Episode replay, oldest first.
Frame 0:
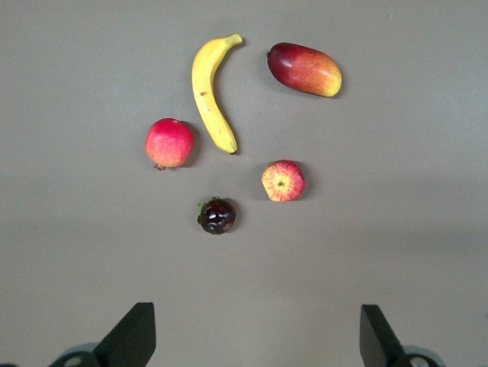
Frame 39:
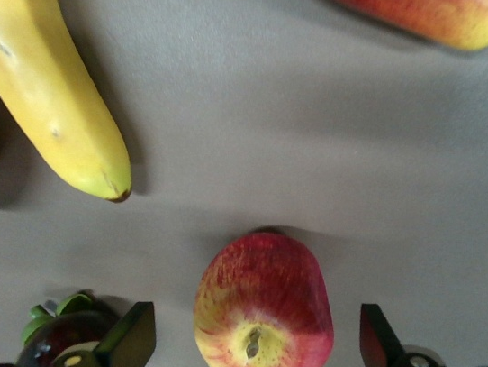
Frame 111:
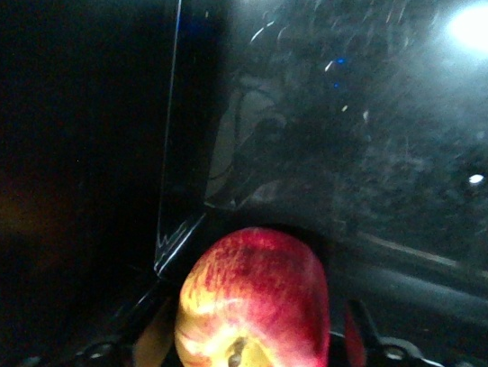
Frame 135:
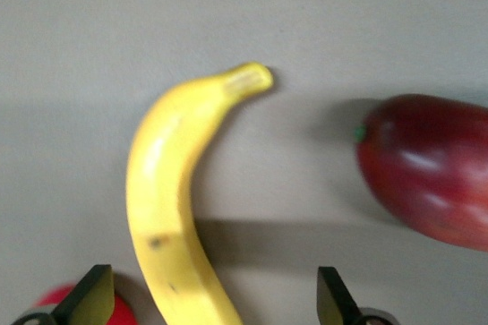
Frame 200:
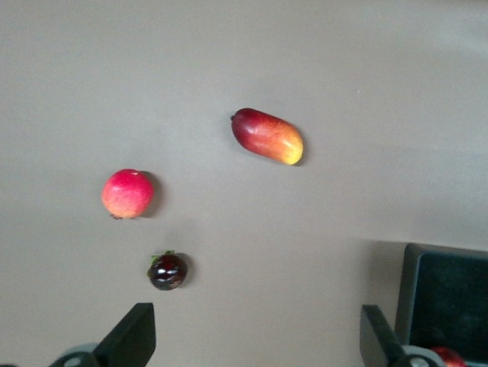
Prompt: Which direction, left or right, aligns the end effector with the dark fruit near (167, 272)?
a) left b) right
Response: a)

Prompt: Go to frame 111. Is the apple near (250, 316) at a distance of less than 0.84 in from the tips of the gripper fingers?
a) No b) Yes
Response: a)

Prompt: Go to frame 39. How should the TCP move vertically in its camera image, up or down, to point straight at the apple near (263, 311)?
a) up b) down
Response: a)

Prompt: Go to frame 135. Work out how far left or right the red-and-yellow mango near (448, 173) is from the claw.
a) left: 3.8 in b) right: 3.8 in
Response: b)

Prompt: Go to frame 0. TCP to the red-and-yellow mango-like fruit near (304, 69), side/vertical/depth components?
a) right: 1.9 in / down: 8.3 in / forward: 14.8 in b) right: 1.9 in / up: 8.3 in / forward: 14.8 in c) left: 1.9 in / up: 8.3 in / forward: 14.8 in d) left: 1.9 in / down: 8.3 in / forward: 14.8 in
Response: b)

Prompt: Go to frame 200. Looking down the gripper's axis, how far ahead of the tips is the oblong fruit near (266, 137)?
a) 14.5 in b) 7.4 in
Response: a)

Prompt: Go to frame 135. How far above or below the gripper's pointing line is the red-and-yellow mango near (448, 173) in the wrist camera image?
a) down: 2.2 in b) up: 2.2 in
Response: b)

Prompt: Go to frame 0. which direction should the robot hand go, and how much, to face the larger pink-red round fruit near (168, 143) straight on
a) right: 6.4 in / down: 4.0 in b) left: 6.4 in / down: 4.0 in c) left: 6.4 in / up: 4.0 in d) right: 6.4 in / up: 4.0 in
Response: c)

